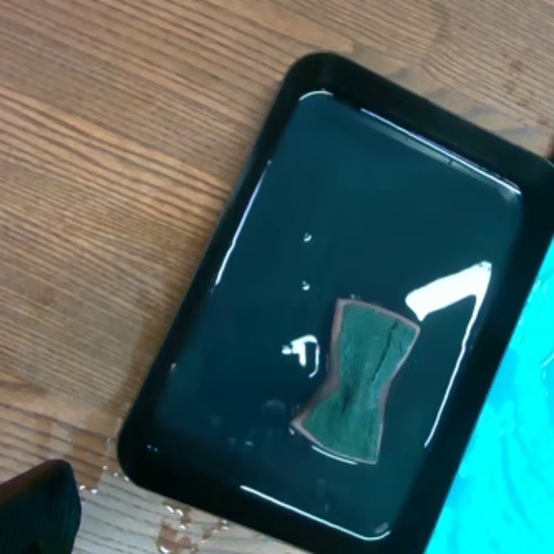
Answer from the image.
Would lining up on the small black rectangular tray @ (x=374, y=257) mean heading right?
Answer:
yes
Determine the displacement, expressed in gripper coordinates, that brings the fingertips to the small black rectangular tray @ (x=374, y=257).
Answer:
2.2 cm to the right, then 5.8 cm down, then 25.7 cm forward
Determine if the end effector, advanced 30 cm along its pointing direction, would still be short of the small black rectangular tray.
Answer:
no
